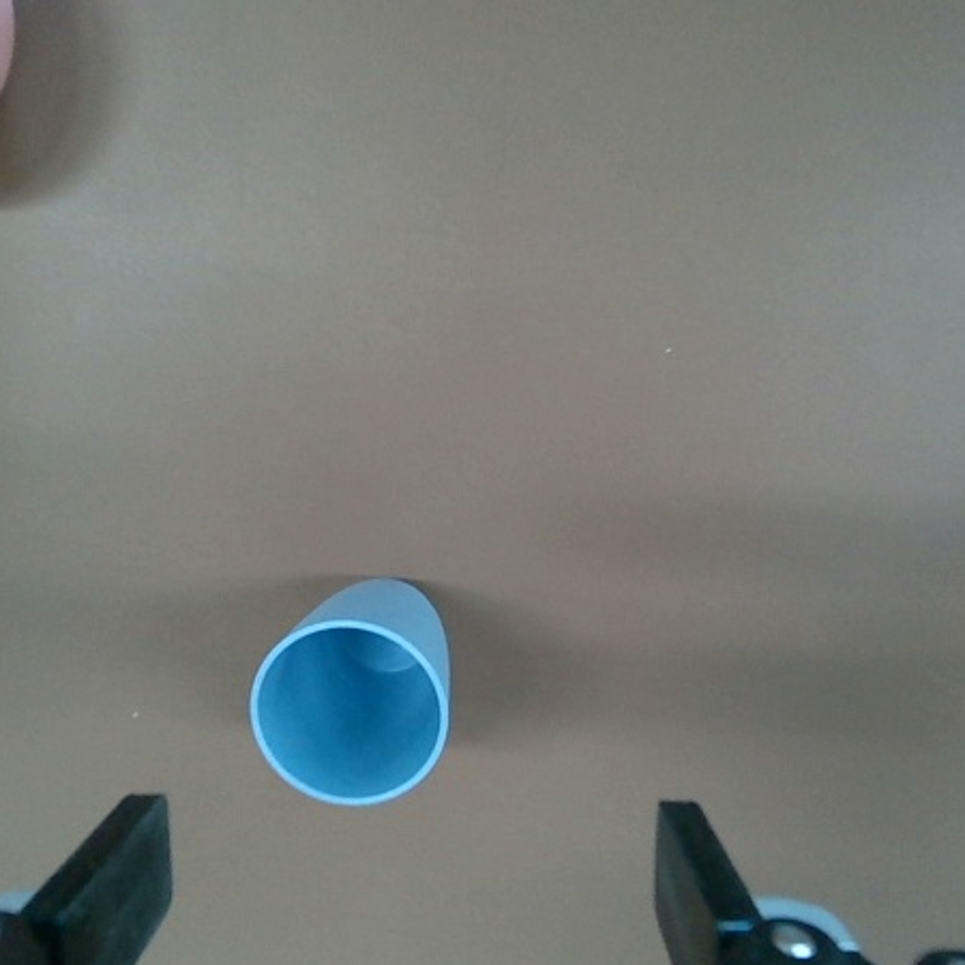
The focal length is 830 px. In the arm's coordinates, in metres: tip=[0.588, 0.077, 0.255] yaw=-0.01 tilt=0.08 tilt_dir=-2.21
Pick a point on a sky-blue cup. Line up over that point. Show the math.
Sky-blue cup: pixel (352, 687)
Where the gripper would land: (471, 545)
Gap right in the image: about -0.059 m
Gap up in the image: about -0.068 m
Image right, in the arm's axes = (cos(yaw), sin(yaw)) = (cos(-0.01), sin(-0.01)) = (1.000, -0.010)
Image up, in the arm's axes = (-sin(yaw), cos(yaw)) = (0.010, 1.000)
Move = gap right * image right + gap up * image up = -0.059 * (1.000, -0.010) + (-0.068) * (0.010, 1.000) = (-0.060, -0.067) m
New position = tip + move = (0.588, 0.077) + (-0.060, -0.067) = (0.528, 0.010) m
Length of the move = sqrt((-0.060)^2 + (-0.067)^2) = 0.090 m
Lined up before the move (within 0.02 m)? 0.090 >= 0.02, so no
